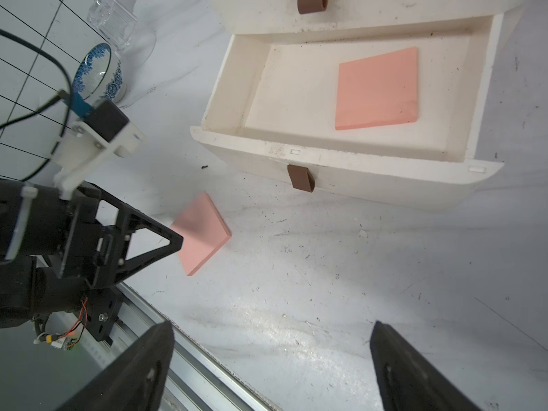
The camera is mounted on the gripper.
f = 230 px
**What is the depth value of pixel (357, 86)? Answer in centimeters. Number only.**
26.6

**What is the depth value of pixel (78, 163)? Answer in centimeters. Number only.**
18.7

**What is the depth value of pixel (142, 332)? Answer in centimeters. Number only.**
31.5

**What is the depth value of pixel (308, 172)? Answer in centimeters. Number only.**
21.4

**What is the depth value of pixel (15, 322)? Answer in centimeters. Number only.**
29.5

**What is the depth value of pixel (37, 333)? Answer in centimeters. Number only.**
38.4

